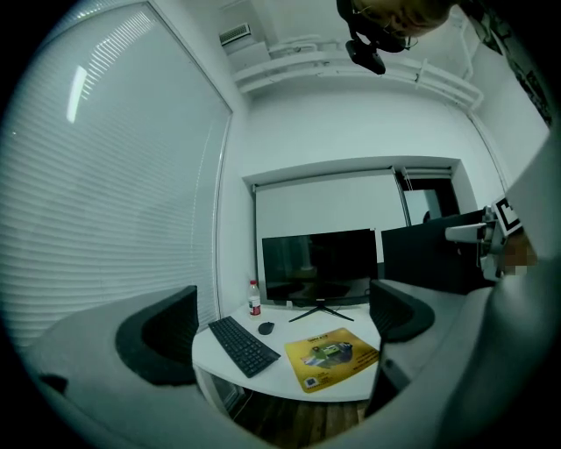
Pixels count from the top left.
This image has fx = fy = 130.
Question: Compare the point at (163,199) with the point at (244,254): which one is closer to the camera?
Answer: point at (163,199)

Question: the depth at the point at (205,151)? Use centimeters. Leave out the unit.
Answer: 69.2

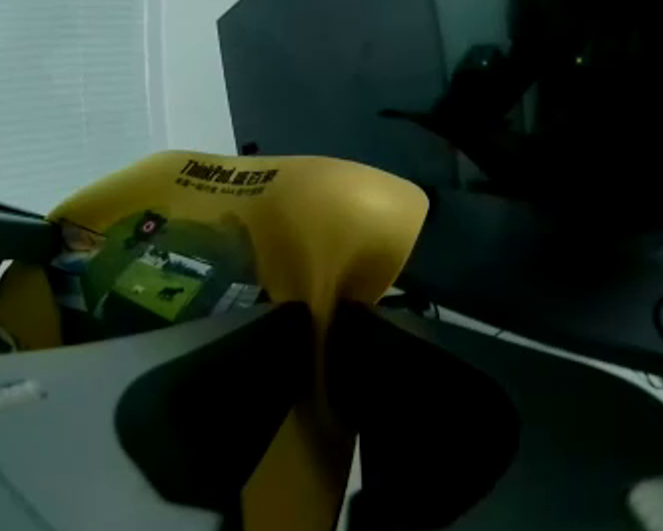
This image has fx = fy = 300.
Question: Compare the point at (538,94) with the point at (370,92): which one is closer to the camera?
Answer: point at (538,94)

Question: the depth at the point at (238,180)? Use centimeters. Leave out the unit.
Answer: 17.8

